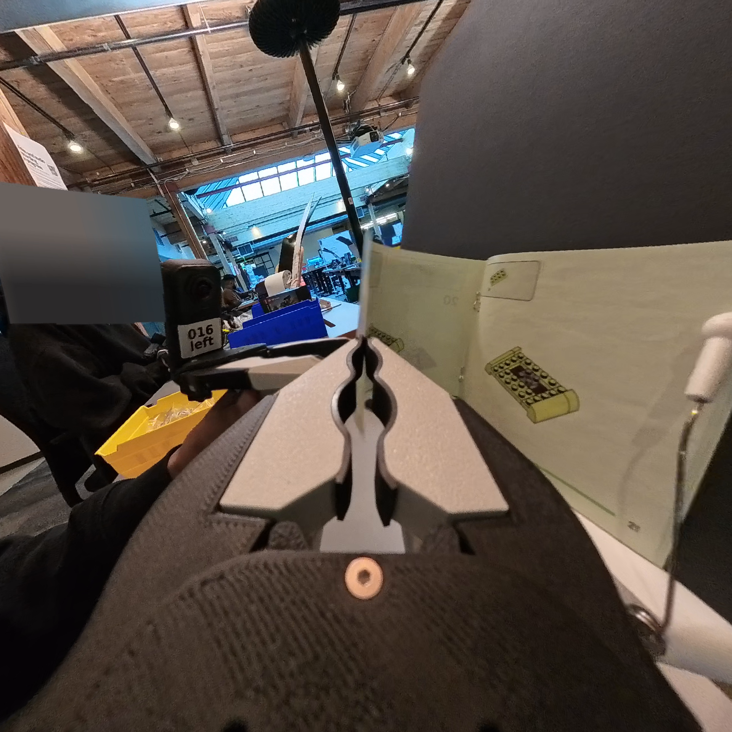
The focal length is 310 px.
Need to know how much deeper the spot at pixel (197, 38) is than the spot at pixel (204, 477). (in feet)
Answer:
9.5 feet
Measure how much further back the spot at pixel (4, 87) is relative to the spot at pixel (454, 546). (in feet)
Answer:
9.8 feet
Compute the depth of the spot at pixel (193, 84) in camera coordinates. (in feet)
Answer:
12.9 feet
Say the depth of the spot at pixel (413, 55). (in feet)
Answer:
16.1 feet
